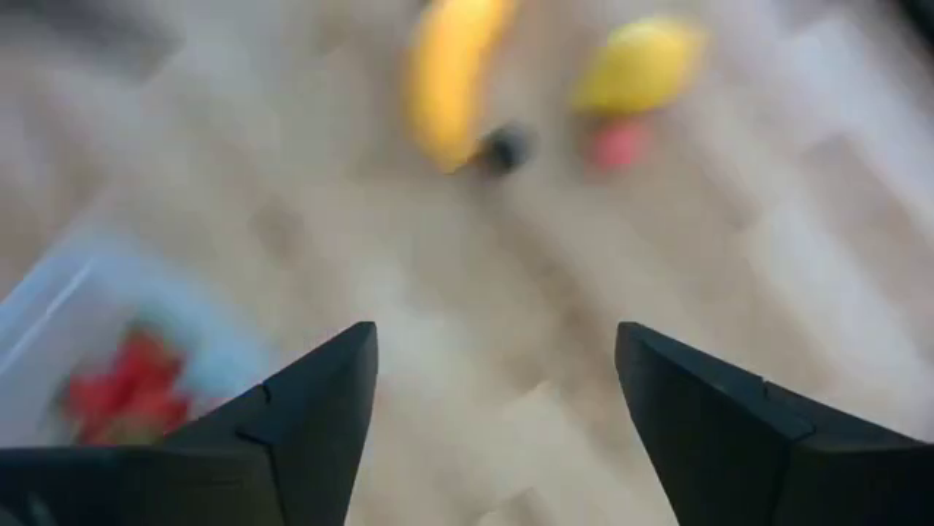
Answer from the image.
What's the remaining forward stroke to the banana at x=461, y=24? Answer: 0.16 meters
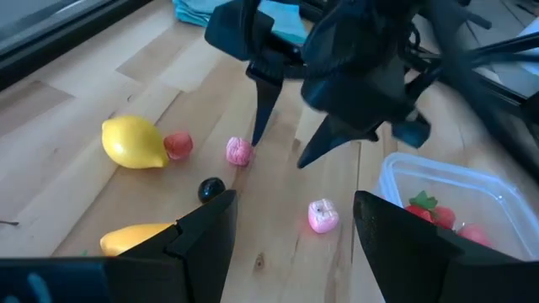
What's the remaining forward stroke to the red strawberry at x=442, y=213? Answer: 0.15 meters
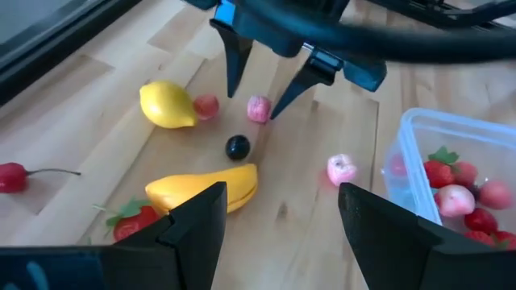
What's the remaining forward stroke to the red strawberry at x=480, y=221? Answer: 0.11 meters
